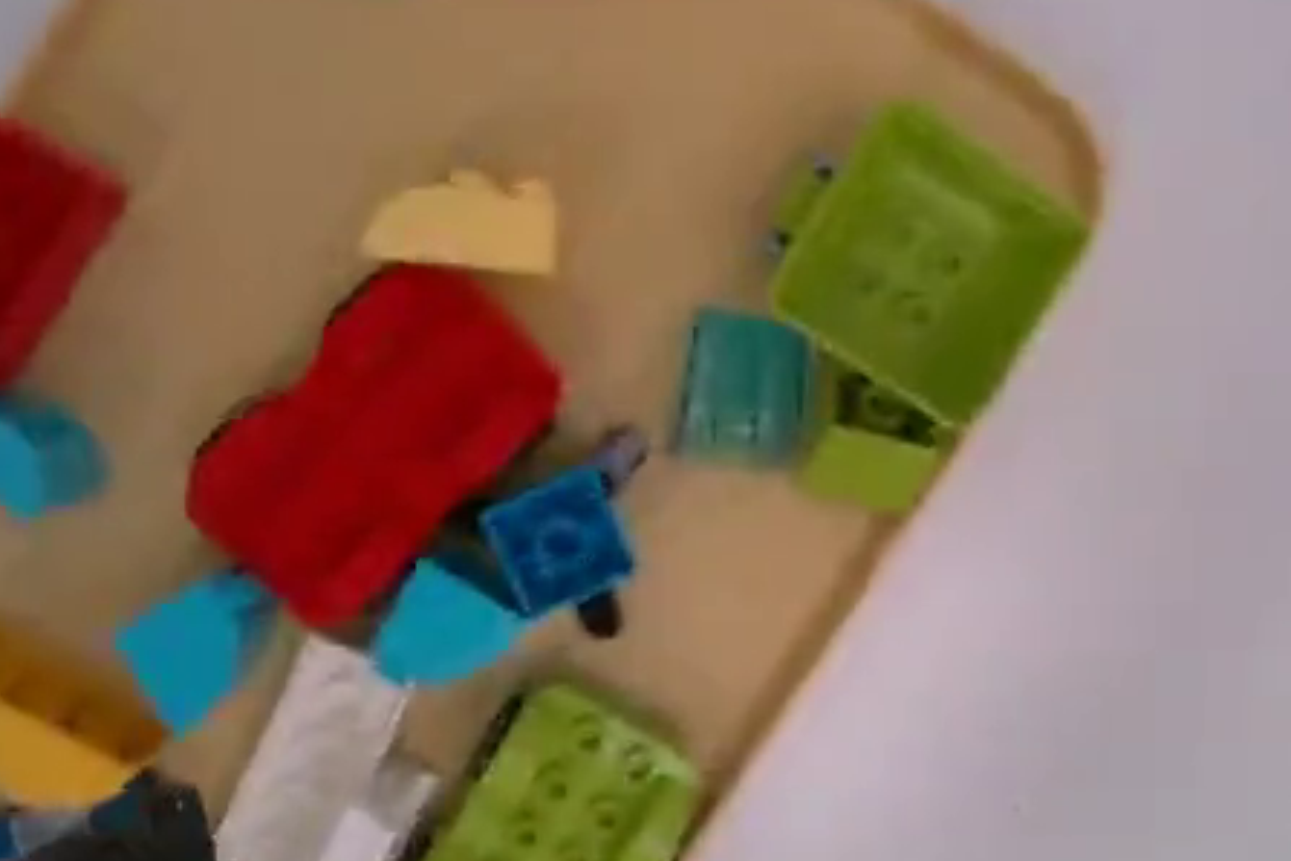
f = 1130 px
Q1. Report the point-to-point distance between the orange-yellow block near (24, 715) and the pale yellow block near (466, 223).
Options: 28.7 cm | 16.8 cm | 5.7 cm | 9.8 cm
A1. 16.8 cm

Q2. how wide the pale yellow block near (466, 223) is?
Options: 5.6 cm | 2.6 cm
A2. 2.6 cm

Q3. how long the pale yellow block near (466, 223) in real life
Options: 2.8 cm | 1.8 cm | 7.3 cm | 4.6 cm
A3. 4.6 cm

